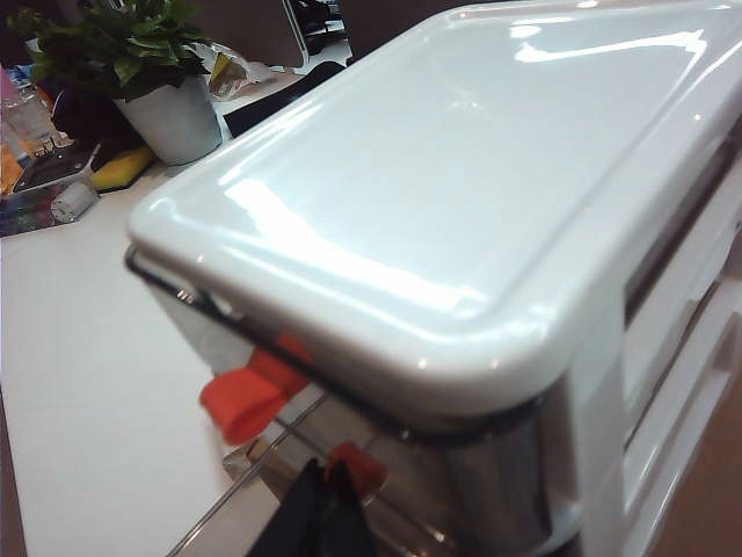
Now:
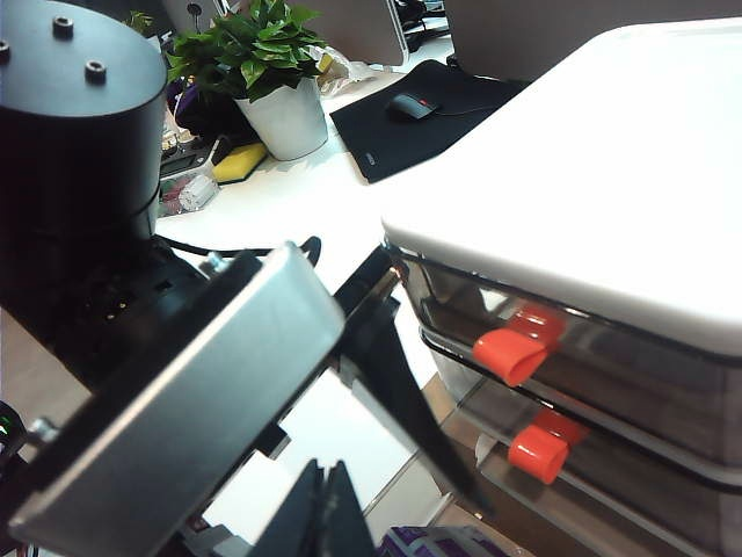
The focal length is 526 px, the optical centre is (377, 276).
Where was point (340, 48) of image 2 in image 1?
[237, 47]
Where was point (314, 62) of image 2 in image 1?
[200, 59]
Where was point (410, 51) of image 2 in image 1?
[312, 53]
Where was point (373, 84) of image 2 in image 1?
[273, 85]
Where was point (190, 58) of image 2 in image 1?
[57, 54]
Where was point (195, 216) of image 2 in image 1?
[67, 228]
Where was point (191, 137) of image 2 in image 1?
[70, 141]
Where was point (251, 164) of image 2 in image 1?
[135, 169]
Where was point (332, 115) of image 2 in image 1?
[225, 117]
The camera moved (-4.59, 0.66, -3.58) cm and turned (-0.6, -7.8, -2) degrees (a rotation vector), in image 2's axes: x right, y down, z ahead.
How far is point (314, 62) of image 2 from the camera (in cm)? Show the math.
In image 1: (200, 59)
Lens distortion: small
Without the rotation = (200, 59) rotated by (0.6, 7.8, 2) degrees = (284, 55)
Parallax in x = 284 - 314 = -30 px
Pixels from centre = 284 - 377 = -93 px
Depth = (focal length * move right - pixels from centre * move ahead) / parallax = (526 * (-4.59) - (-93) * (-3.58)) / (-30) = (-2414.34 - 332.94) / (-30) = -2747.28 / (-30) = 91.6 cm
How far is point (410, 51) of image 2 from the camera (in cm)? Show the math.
In image 1: (312, 53)
Lens distortion: small
Without the rotation = (312, 53) rotated by (0.6, 7.8, 2) degrees = (392, 47)
Parallax in x = 392 - 410 = -18 px
Pixels from centre = 392 - 377 = 15 px
Depth = (focal length * move right - pixels from centre * move ahead) / parallax = (526 * (-4.59) - 15 * (-3.58)) / (-18) = (-2414.34 - (-53.7)) / (-18) = -2360.64 / (-18) = 131.1 cm
